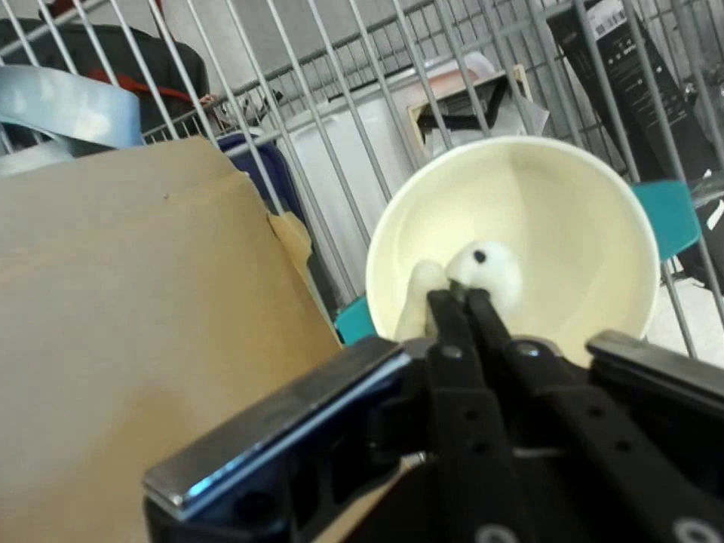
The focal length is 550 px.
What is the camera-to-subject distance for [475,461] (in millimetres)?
84

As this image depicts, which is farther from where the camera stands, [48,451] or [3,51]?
[3,51]

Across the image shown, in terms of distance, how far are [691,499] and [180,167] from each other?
0.262 metres

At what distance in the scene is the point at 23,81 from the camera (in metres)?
0.295

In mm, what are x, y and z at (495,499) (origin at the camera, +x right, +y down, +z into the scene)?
(18, 31, 74)

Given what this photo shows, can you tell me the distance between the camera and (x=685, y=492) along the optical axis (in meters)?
0.075

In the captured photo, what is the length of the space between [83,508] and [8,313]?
2.84 inches

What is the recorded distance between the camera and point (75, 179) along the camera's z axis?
0.233 meters

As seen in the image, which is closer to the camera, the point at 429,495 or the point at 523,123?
the point at 429,495

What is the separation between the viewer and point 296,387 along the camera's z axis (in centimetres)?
11.4

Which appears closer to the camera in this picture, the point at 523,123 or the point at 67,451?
the point at 67,451

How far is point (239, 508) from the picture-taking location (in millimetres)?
86

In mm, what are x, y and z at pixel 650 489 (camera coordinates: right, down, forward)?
(40, 30, 76)

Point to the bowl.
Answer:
(577, 240)

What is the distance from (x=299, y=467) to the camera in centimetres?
9.6

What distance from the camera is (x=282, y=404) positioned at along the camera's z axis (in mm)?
108

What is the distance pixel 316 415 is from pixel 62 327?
14.3 centimetres

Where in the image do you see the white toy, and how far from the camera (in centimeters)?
(496, 272), 17.1 centimeters

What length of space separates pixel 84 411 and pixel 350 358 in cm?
12.8
